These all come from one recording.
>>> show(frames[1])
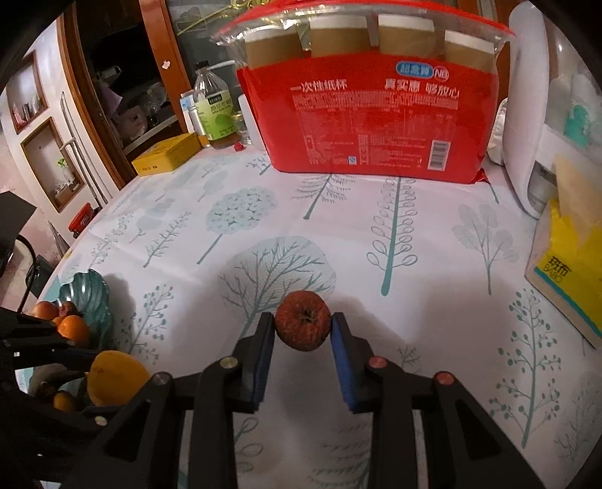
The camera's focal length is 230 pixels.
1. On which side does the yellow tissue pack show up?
left
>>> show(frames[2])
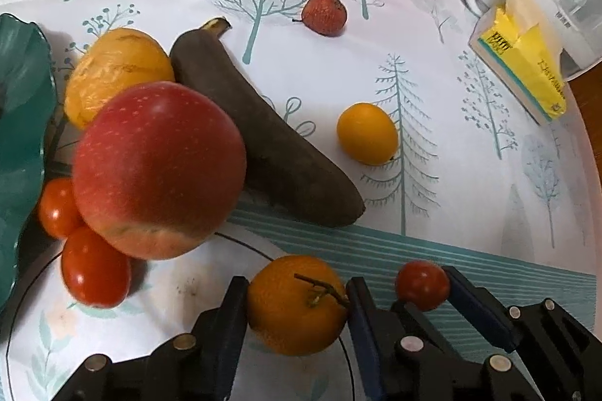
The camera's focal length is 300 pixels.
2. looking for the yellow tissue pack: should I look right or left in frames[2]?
right
